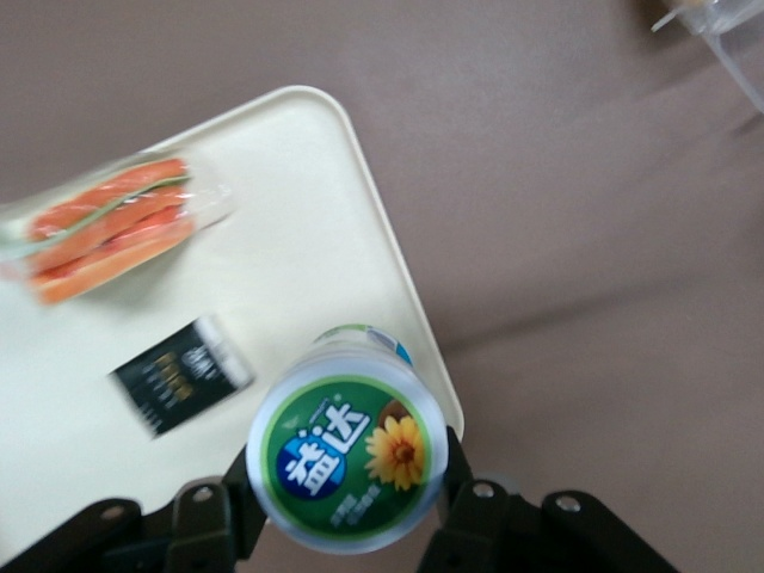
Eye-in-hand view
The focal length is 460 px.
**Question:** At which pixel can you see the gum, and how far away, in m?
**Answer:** (347, 461), 0.122 m

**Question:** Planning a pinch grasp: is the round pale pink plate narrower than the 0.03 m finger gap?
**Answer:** There isn't a round pale pink plate in this view.

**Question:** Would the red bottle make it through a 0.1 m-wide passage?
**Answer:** I don't see a red bottle.

